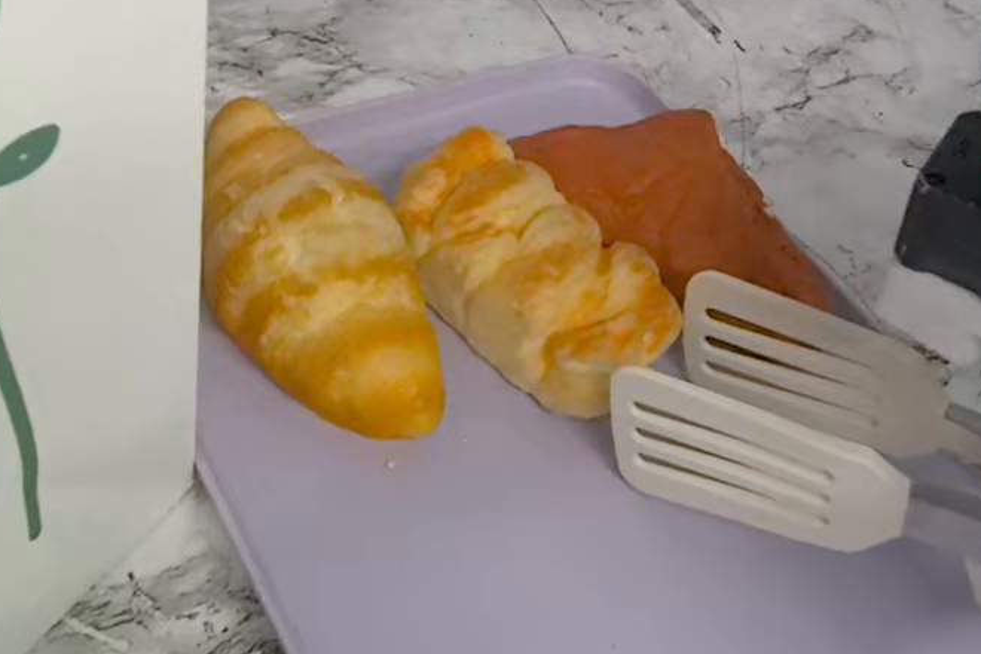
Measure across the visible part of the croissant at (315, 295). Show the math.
Actual size ≈ 12.6 cm
Edges: (251, 98), (360, 433)
Apparent size = √((360 - 251)² + (433 - 98)²) = 352 px
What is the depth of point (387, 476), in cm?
32.4
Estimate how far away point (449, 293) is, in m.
0.351
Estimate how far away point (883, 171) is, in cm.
50.1
